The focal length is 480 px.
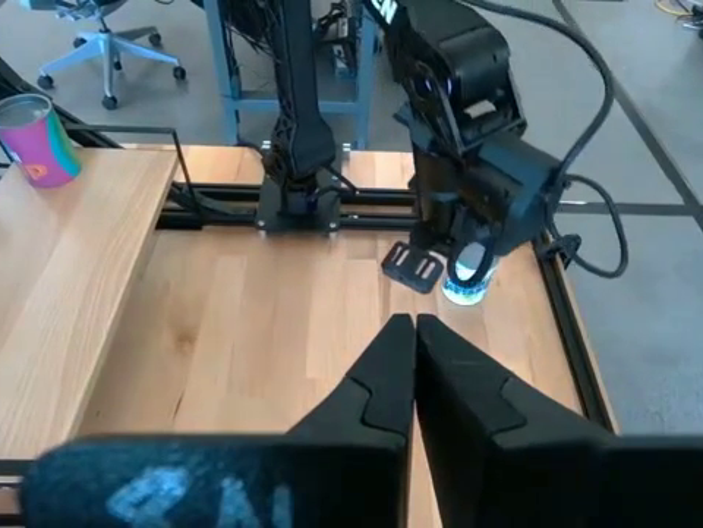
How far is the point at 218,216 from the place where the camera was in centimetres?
73.5

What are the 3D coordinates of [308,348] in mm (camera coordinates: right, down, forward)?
(-55, 108, 613)

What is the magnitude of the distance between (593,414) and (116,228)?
58.8 centimetres

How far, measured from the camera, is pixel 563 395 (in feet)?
1.89

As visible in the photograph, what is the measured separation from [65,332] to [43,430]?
9.3 centimetres

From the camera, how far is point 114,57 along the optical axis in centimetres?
246.0

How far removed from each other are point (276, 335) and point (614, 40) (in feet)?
11.16

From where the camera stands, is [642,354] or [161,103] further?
[161,103]

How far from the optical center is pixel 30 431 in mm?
389

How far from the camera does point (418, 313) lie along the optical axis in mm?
651

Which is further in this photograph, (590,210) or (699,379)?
(590,210)

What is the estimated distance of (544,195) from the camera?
1.179ft

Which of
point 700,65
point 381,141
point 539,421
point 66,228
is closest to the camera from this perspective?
point 539,421

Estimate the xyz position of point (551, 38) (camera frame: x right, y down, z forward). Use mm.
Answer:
(1295, -1455, 3017)

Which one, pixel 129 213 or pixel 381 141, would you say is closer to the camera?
pixel 129 213

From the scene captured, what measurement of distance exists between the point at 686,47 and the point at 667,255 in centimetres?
201.5

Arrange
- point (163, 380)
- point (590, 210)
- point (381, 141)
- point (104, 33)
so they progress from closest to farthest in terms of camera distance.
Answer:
point (163, 380) < point (590, 210) < point (381, 141) < point (104, 33)

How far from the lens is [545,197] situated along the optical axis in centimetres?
36.2

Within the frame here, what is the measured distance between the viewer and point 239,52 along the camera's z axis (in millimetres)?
2030

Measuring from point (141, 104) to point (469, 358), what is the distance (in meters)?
2.66

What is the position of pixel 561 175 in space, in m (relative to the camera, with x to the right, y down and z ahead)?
(0.158, -0.067, 0.352)

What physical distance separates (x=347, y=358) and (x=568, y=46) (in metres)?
3.12

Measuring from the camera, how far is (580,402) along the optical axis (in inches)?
22.38
